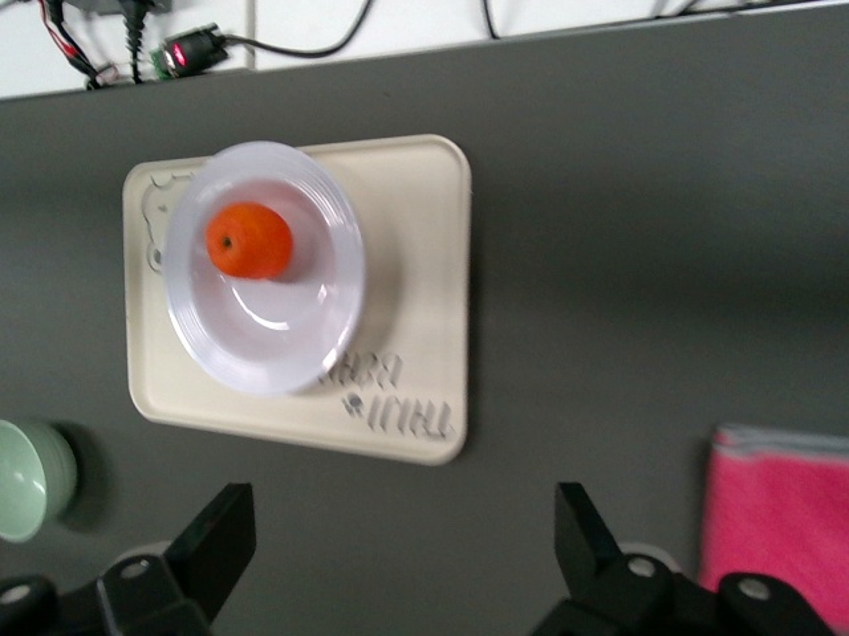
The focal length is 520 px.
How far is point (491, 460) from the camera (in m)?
0.421
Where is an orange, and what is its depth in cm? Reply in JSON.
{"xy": [248, 239], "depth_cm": 41.3}
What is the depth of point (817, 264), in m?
0.332
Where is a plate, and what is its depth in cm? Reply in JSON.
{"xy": [272, 342], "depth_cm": 47.6}
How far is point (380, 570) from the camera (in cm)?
46.7
